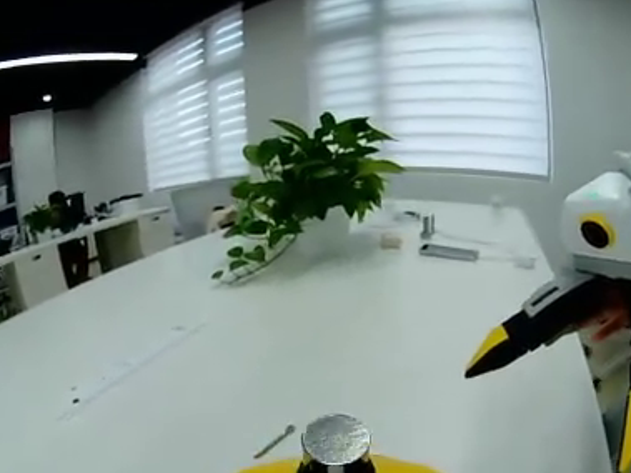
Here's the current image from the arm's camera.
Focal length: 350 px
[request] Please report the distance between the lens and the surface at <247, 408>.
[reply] The camera is 33.1 cm from the surface at <247, 408>.
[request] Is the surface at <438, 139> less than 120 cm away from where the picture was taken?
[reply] no
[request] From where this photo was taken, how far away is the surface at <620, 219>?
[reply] 15.7 cm from the camera.
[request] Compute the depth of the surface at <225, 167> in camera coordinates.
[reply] It's 323.0 cm away.
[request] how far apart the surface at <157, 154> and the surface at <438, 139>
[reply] Best guess: 305.4 cm.
